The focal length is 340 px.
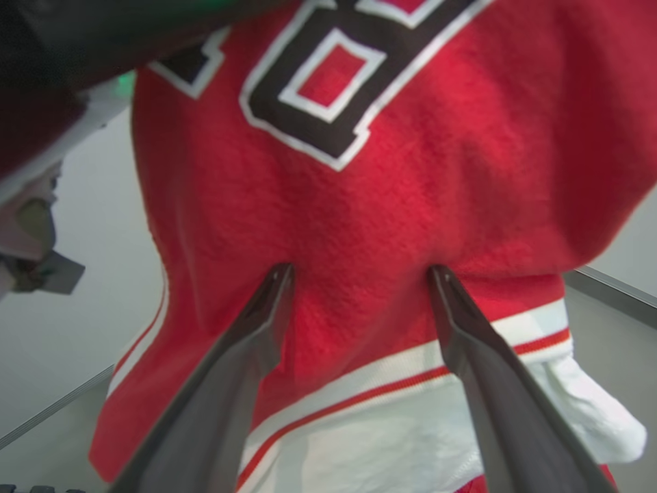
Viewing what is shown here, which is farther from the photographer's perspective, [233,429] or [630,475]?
[630,475]

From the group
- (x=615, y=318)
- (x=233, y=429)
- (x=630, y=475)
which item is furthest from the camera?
(x=615, y=318)

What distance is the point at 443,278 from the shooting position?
9.7 centimetres

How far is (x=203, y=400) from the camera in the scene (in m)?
0.064

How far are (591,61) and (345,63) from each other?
2.46 inches

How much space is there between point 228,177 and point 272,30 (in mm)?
37

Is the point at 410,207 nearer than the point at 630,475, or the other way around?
the point at 410,207

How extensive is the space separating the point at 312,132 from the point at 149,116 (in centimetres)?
4.2

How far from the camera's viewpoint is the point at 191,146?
0.293ft

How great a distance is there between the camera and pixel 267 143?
0.089 metres

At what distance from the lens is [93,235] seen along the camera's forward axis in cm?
42.2

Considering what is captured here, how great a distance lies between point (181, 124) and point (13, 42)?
3.7cm

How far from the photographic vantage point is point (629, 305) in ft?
1.738

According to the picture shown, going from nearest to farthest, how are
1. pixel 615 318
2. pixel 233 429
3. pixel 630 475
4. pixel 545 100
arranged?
pixel 233 429 → pixel 545 100 → pixel 630 475 → pixel 615 318

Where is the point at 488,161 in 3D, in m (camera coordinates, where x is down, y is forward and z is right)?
(-0.024, 0.092, 0.046)

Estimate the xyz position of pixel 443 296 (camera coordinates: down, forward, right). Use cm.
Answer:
(1.4, 9.1, 3.2)

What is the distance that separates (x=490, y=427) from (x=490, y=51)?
0.291ft

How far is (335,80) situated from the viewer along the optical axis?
3.23 inches

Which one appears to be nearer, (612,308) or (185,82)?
(185,82)

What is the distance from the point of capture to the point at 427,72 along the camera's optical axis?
83 millimetres

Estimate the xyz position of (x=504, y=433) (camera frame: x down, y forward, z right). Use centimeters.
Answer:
(3.5, 5.9, 3.3)

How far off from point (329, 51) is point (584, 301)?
0.707m

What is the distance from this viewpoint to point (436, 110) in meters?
0.086
